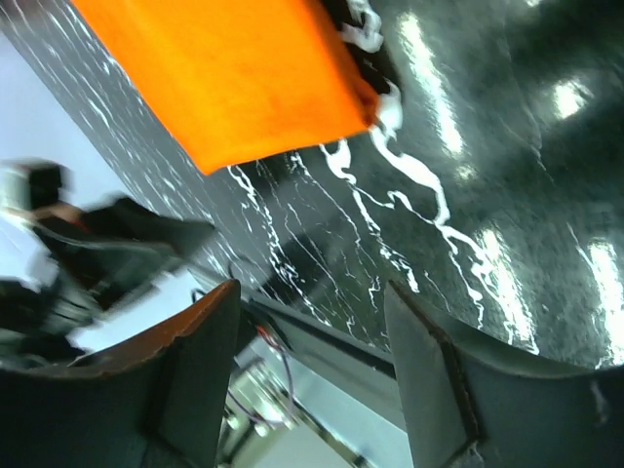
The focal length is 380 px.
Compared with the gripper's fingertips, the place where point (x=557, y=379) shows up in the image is lower.
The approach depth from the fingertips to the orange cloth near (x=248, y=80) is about 0.089 m.
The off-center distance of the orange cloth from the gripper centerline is 0.029 m left.
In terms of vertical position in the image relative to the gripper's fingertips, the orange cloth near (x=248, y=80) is further up.
